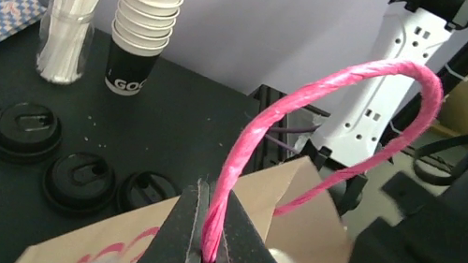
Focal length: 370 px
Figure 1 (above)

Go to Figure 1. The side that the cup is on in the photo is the left.
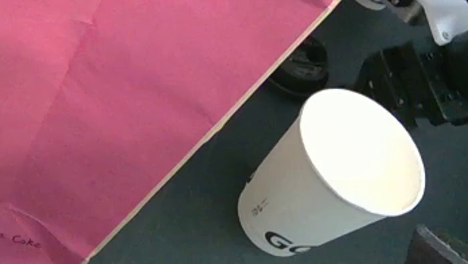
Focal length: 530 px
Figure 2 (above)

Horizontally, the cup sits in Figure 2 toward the right.
